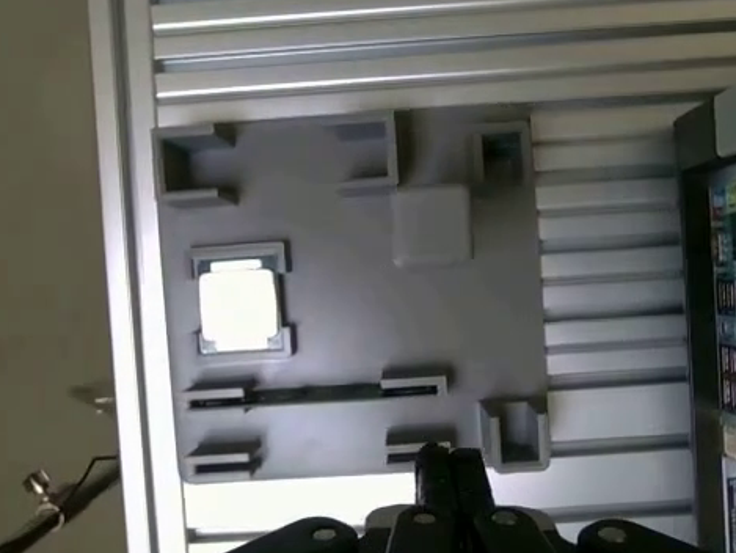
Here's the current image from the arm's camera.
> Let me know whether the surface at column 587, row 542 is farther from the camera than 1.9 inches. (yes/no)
yes
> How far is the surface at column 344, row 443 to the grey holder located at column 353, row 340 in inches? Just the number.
2.3
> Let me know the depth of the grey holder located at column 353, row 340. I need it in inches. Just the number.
13.7
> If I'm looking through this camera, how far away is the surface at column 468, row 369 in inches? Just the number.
13.6
